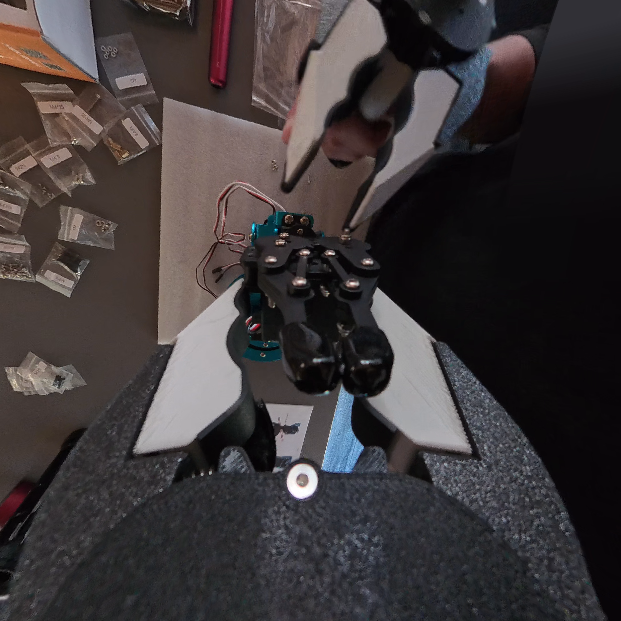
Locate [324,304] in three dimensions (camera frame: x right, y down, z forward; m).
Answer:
(0.005, -0.002, 0.103)

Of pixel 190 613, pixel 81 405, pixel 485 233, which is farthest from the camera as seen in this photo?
pixel 81 405

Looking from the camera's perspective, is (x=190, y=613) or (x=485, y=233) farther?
(x=485, y=233)

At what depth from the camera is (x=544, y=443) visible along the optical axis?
0.184 metres

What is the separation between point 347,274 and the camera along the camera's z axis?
0.104m

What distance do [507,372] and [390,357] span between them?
0.197m

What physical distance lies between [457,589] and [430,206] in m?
0.361

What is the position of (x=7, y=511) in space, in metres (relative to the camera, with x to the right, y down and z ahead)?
(-0.456, 0.300, 0.401)

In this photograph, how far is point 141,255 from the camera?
1.157ft

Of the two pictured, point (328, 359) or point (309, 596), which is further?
point (328, 359)

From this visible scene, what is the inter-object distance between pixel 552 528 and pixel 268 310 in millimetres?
101

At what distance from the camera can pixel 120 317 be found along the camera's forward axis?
1.236ft

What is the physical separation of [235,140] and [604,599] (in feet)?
1.547

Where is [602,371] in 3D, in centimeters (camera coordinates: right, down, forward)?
(17.3, 3.6, 16.4)

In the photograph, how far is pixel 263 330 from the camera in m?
0.124

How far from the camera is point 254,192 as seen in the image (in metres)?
0.349

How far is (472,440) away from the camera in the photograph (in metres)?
0.064

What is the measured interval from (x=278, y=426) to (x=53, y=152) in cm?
50.6

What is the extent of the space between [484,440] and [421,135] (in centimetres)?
14.4

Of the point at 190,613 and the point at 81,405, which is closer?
the point at 190,613

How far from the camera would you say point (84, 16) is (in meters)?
0.248

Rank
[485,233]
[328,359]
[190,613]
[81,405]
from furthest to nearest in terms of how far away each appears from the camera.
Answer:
[81,405], [485,233], [328,359], [190,613]

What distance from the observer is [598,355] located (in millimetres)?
168
